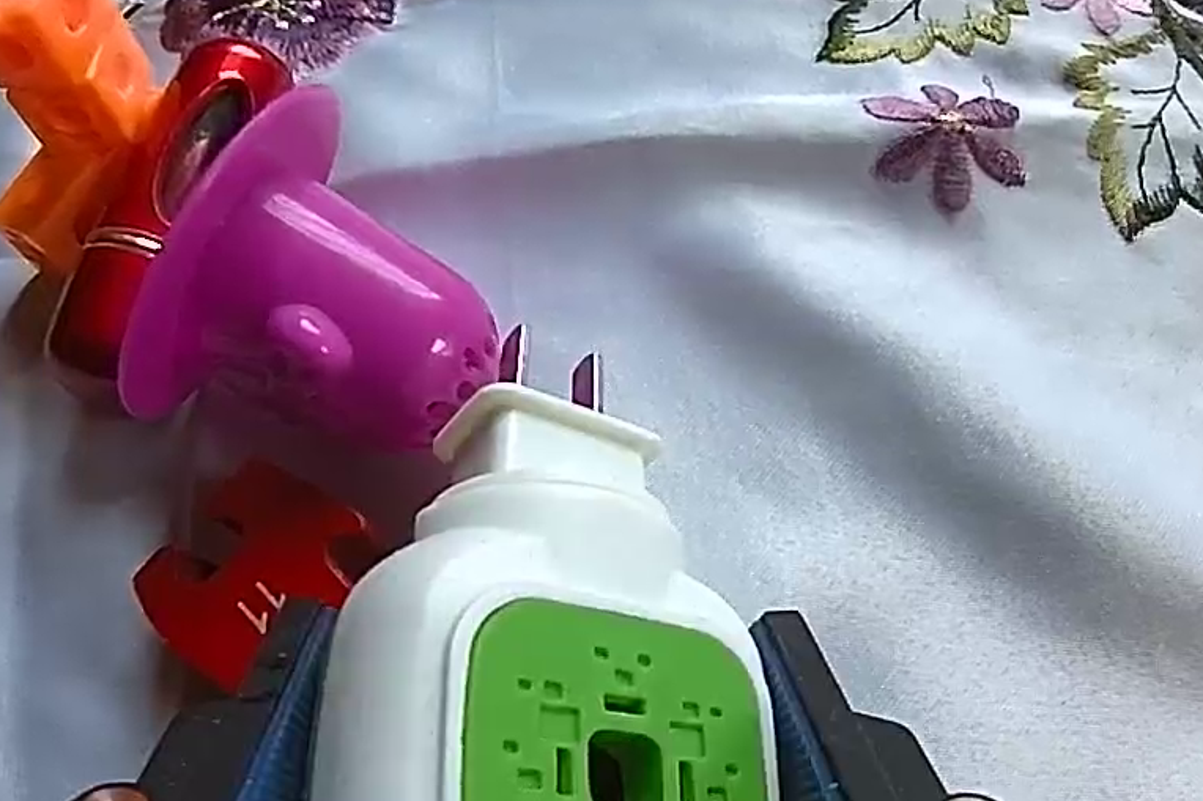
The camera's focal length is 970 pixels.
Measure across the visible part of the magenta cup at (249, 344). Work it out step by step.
Physical size ~ 4.5 cm
Edge pixels: (149, 418), (399, 236)
Apparent size = sqrt((399 - 149)**2 + (418 - 236)**2) = 309 px
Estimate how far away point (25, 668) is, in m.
0.15
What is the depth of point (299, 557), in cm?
13.3
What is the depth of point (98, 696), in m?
0.14
